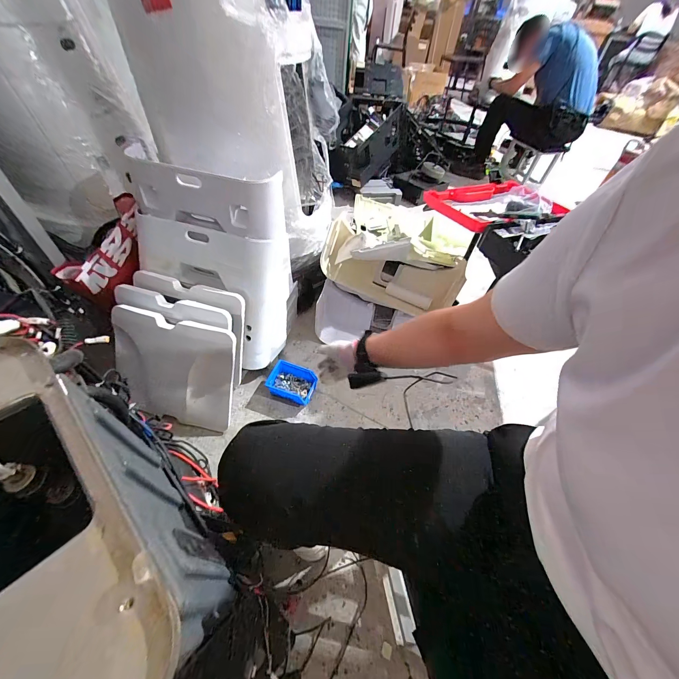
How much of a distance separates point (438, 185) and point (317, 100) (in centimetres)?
124.0

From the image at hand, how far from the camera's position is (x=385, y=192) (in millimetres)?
1831

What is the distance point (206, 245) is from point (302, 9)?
2.102 ft

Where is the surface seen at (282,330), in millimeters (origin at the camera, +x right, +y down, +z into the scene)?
(-198, -30, 1014)

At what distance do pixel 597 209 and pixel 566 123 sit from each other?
2.398 metres

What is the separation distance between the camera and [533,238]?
2.487 feet

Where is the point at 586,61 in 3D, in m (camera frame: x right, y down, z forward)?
(1.424, -1.604, 1.697)

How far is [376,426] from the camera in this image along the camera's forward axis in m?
0.930

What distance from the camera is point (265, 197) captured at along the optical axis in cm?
75.8

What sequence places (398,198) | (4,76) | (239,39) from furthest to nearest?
(398,198), (4,76), (239,39)

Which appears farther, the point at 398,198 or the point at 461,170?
the point at 461,170

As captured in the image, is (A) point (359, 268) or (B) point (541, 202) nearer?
(B) point (541, 202)

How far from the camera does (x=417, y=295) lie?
40.95 inches

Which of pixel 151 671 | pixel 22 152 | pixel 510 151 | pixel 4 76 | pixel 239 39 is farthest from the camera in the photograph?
pixel 510 151

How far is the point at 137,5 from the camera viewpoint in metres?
0.624

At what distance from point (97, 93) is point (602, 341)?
132.7 cm

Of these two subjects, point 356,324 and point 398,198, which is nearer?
point 356,324

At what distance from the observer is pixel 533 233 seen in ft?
2.496

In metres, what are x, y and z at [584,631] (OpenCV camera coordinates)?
(0.207, 0.247, 0.249)

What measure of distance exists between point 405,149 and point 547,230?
1562mm

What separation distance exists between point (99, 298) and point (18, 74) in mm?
584

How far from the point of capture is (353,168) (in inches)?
68.63

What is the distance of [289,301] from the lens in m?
1.083
